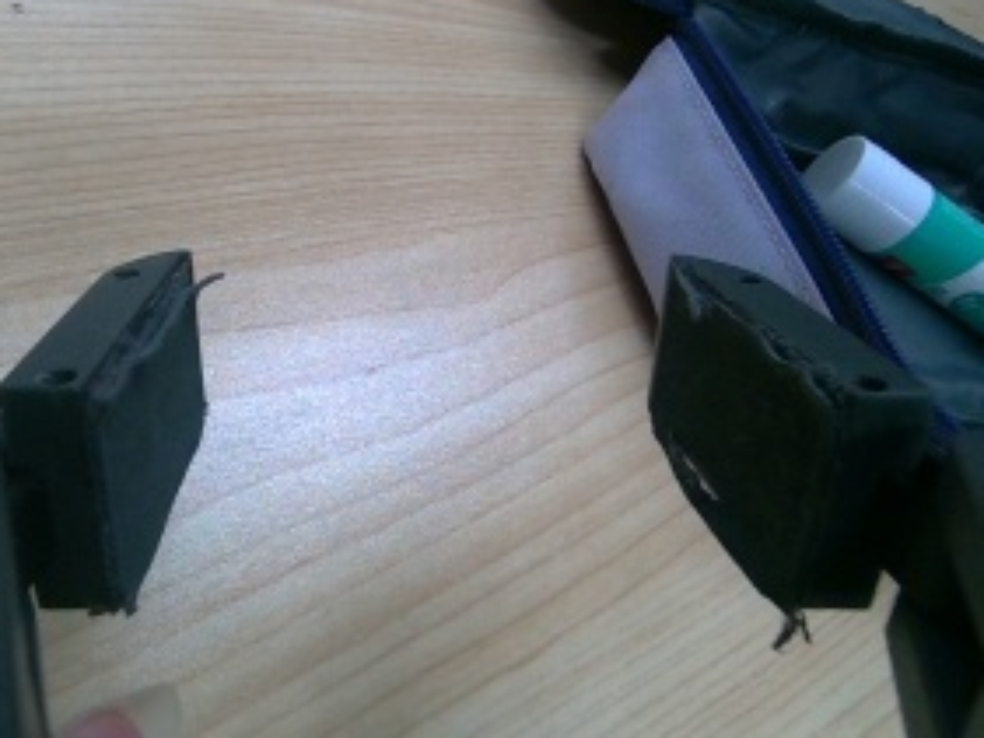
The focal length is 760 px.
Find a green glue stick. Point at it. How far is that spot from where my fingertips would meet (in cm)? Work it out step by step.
Where the fingertips would meet: at (415, 285), depth ≈ 10.8 cm
Green glue stick: at (894, 218), depth ≈ 21.6 cm
Ahead = object depth - fingertip depth = 21.6 - 10.8 = 10.8 cm
Right of the fingertips ≈ 14.2 cm
Down from the fingertips ≈ -2.4 cm
Straight-line distance = √(ahead² + right² + down²) = √(10.8² + 14.2² + (-2.4)²) = 18.0 cm
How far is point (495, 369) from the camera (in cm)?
16.0
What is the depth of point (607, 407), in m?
0.168
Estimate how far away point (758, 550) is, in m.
0.082
